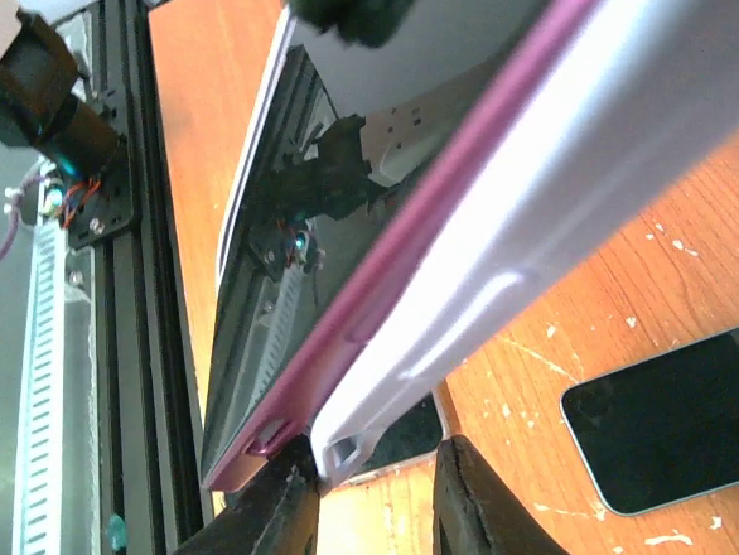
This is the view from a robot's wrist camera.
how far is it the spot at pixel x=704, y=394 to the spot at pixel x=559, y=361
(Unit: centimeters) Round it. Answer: The distance is about 7 cm.
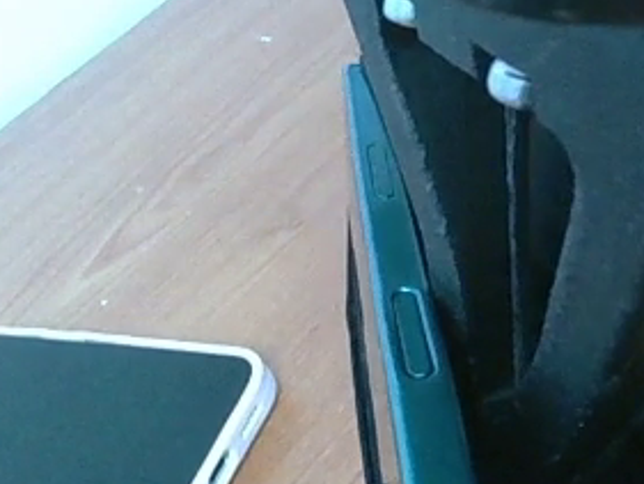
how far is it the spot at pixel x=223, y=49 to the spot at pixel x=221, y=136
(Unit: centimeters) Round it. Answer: The distance is about 8 cm.
